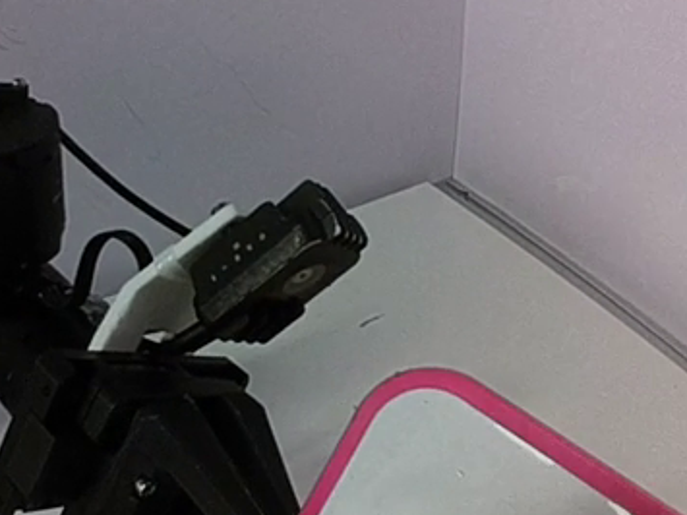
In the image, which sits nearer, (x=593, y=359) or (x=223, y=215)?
(x=223, y=215)

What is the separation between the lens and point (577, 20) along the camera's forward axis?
56.0 cm

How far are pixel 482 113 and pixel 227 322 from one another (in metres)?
0.566

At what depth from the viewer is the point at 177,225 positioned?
60.3 cm

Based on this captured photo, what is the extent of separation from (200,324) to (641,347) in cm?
44.7

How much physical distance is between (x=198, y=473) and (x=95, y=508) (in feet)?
0.139

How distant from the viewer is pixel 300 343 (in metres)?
0.541

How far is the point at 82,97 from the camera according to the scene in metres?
0.504

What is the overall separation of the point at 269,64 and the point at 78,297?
0.388 meters

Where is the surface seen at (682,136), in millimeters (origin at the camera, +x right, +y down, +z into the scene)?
(284, -100, 505)

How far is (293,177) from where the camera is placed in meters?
0.666

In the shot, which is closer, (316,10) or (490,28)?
(316,10)

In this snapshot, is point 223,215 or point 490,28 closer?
point 223,215

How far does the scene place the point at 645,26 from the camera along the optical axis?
500mm

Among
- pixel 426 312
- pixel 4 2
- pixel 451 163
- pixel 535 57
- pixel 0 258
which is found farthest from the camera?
pixel 451 163

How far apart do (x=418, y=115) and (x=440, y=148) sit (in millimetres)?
60

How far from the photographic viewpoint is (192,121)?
572 millimetres

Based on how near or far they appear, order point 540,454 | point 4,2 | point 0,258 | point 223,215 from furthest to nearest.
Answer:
point 4,2 → point 0,258 → point 223,215 → point 540,454

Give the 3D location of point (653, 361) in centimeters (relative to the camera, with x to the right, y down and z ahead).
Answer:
(26.5, 8.6, 52.5)

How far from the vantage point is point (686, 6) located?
1.505 feet

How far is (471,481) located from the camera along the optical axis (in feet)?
0.547

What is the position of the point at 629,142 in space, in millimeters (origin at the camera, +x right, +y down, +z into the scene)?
(257, -102, 556)

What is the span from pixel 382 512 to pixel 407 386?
37mm
